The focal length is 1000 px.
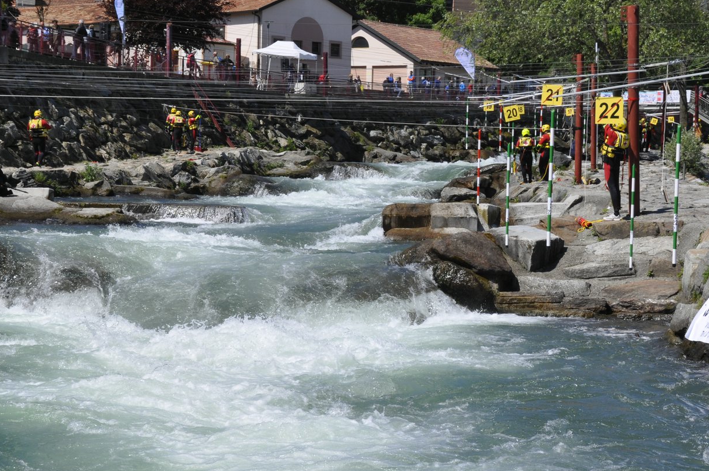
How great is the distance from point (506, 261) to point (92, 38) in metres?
21.4

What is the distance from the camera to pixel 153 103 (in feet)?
105

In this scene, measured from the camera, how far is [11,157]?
81.5ft

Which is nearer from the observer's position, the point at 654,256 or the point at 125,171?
the point at 654,256

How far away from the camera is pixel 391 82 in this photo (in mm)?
44479

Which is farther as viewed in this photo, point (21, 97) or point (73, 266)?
point (21, 97)

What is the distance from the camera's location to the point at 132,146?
2942 cm

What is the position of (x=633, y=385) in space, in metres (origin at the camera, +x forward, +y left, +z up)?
(10.57, -2.91, -1.57)

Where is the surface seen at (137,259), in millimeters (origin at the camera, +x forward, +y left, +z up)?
(15638, 3427, -381)

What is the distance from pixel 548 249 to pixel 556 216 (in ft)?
10.3

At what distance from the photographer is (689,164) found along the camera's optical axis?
2489 centimetres

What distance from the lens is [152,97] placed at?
1216 inches

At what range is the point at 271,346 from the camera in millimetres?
12032

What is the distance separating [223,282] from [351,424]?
210 inches

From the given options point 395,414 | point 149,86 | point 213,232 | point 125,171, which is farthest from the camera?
point 149,86

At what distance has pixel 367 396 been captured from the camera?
10.2m

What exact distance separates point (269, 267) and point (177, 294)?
169 cm

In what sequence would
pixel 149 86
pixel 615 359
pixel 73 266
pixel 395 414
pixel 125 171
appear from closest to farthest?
pixel 395 414 → pixel 615 359 → pixel 73 266 → pixel 125 171 → pixel 149 86

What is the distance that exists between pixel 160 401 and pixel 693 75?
37.5 ft

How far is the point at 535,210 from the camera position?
19.2 m

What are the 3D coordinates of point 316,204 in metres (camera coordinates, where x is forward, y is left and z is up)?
(24.73, 0.94, 0.77)

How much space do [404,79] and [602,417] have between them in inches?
1651

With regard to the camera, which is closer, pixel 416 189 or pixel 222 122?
pixel 416 189
